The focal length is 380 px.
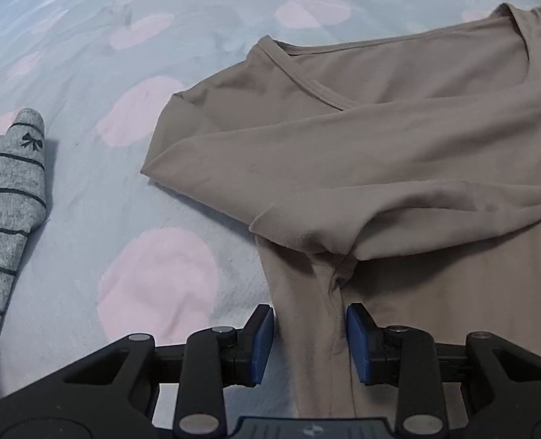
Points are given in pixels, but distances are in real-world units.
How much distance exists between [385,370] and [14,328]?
212 millimetres

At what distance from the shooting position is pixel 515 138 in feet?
0.62

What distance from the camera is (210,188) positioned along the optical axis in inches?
7.57

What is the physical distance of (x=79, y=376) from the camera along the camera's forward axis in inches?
2.99

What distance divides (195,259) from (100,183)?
97 mm

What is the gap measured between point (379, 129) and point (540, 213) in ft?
0.33

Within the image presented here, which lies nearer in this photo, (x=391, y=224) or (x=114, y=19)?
(x=391, y=224)

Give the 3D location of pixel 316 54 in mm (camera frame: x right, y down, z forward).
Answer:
(32, -123, 264)

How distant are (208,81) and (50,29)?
0.39 meters

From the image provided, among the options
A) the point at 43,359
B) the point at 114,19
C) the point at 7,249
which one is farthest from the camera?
the point at 114,19

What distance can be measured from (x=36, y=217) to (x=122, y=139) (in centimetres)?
8.3

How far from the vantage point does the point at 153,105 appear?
0.888 ft

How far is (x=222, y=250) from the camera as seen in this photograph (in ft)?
0.63

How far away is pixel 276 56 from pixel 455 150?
5.42 inches

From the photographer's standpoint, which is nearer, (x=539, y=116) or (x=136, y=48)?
(x=539, y=116)

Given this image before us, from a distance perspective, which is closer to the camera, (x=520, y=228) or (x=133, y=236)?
(x=520, y=228)

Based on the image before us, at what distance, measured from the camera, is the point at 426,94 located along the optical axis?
0.23 metres

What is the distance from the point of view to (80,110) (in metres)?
0.29

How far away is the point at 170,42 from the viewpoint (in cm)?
32.5

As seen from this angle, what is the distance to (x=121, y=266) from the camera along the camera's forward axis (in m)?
0.20

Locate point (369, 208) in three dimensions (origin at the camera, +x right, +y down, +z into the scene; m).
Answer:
(0.038, -0.005, 0.145)

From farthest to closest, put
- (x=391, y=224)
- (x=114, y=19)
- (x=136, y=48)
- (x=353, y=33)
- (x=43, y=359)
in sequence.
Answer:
(x=114, y=19) > (x=136, y=48) > (x=353, y=33) > (x=43, y=359) > (x=391, y=224)

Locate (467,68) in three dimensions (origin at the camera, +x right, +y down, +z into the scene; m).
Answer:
(0.142, -0.112, 0.237)
